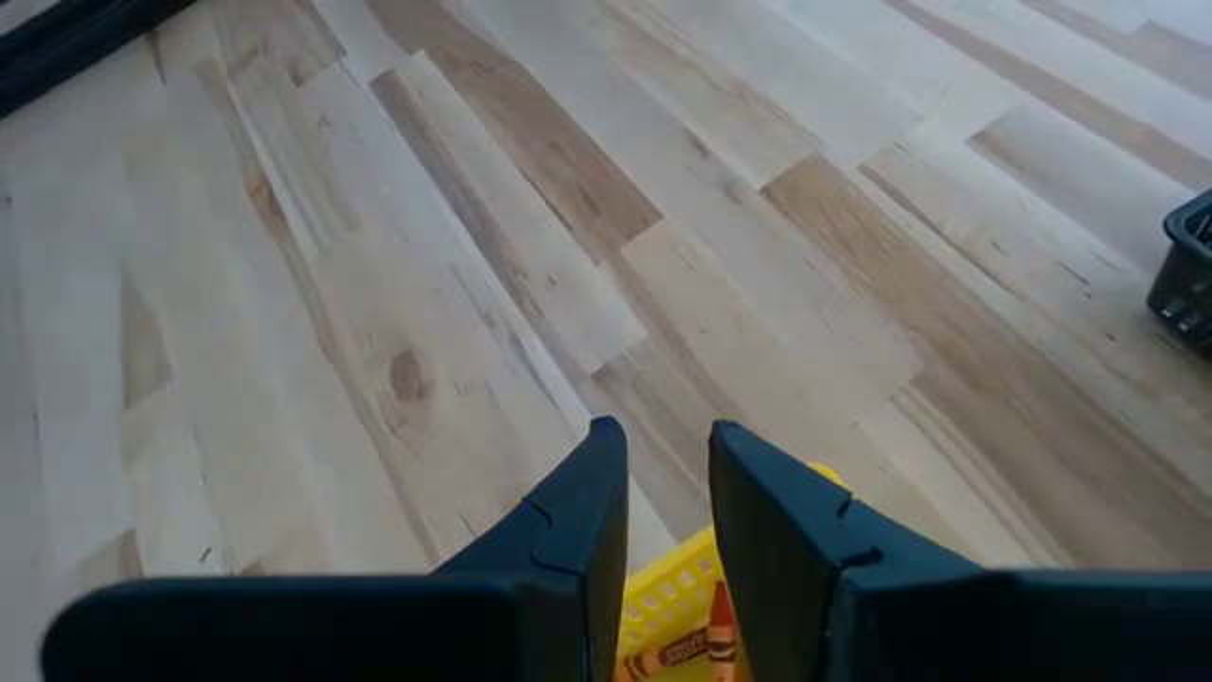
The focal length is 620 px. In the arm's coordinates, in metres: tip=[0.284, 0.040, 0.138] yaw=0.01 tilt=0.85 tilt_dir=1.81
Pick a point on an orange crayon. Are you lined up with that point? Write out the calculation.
Orange crayon: at (718, 624)
Where the gripper would land, going straight down: (743, 555)
Error right in the image ≈ -0.009 m
Error up in the image ≈ -0.025 m
Image right, in the arm's axes = (cos(yaw), sin(yaw)) = (cos(0.01), sin(0.01)) = (1.000, 0.010)
Image up, in the arm's axes = (-sin(yaw), cos(yaw)) = (-0.010, 1.000)
Move = error right · image right + error up · image up = -0.009 · (1.000, 0.010) + (-0.025) · (-0.010, 1.000) = (-0.009, -0.025) m
New position = tip + move = (0.284, 0.040) + (-0.009, -0.025) = (0.275, 0.015) m
Length of the move = √((-0.009)² + (-0.025)²) = 0.027 m
Lined up (within 0.02 m)? 0.027 ≥ 0.02, so no
